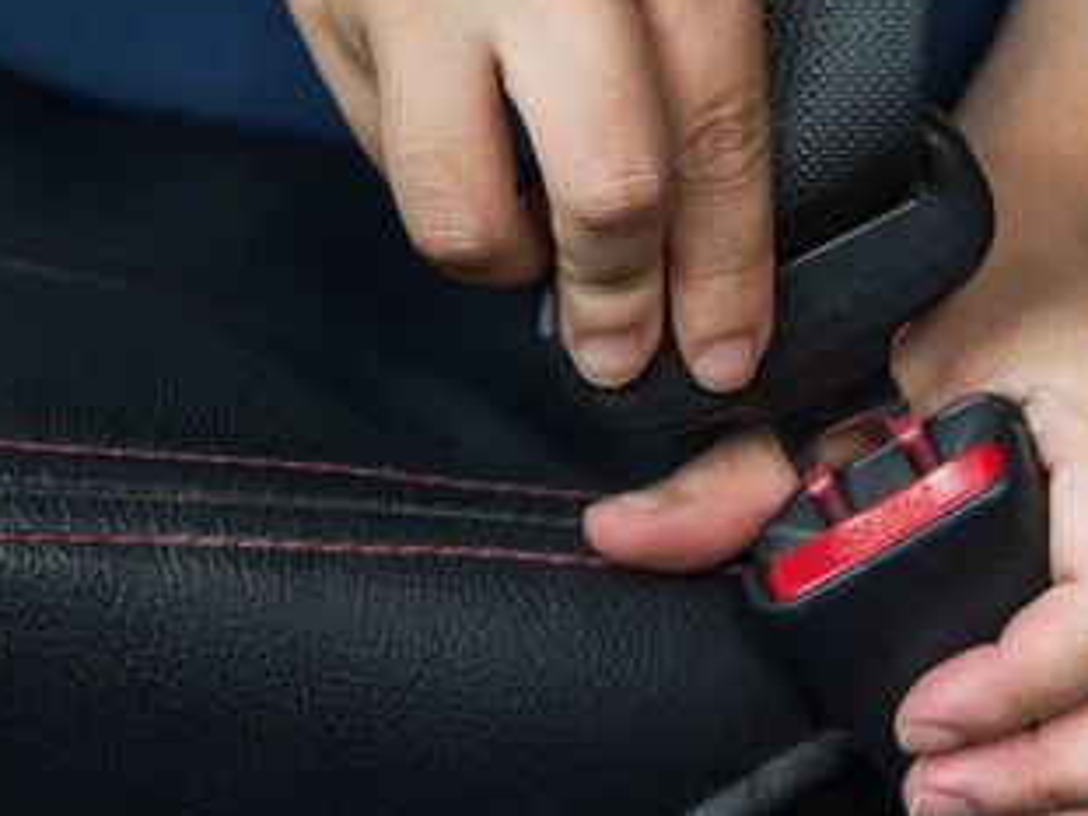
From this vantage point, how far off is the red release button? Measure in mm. 590
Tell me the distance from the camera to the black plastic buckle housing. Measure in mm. 589
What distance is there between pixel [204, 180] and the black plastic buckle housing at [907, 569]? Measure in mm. 159
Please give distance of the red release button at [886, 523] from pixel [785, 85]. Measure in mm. 69
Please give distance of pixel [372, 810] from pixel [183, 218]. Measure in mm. 118
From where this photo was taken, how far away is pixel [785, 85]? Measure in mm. 570
